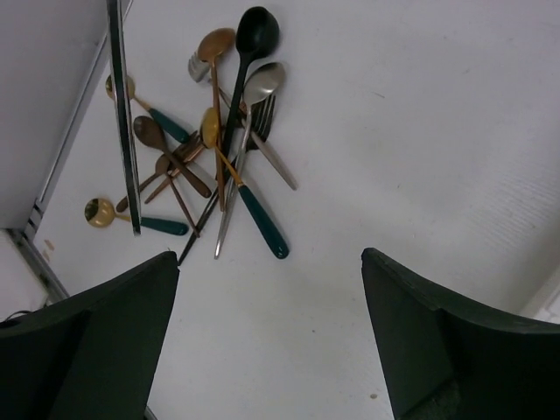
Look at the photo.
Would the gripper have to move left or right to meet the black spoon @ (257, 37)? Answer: left
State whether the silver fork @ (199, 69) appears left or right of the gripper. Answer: left
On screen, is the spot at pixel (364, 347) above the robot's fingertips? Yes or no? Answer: no
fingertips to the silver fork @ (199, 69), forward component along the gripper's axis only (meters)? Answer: 0.297 meters
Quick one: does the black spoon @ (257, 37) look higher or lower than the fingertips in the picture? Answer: higher
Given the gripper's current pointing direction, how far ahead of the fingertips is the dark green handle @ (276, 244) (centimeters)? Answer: 10.3 centimeters
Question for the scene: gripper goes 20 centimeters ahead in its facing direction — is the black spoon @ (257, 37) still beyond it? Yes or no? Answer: yes
